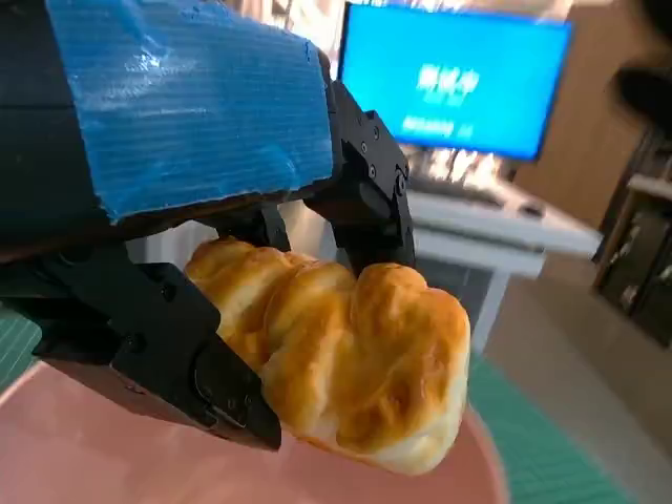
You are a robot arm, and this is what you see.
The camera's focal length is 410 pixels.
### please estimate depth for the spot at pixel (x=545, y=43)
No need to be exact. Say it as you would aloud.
one hundred two centimetres

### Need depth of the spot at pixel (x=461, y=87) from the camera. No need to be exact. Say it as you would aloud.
one hundred eight centimetres

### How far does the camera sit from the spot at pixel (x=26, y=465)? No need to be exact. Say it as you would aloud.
fifteen centimetres

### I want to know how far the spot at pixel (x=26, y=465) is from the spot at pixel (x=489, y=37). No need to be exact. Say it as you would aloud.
one hundred twenty centimetres

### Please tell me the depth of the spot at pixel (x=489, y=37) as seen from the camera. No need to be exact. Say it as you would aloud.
one hundred three centimetres

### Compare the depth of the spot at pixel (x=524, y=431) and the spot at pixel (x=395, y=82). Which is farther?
the spot at pixel (x=395, y=82)

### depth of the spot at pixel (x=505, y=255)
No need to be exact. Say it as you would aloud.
one hundred two centimetres

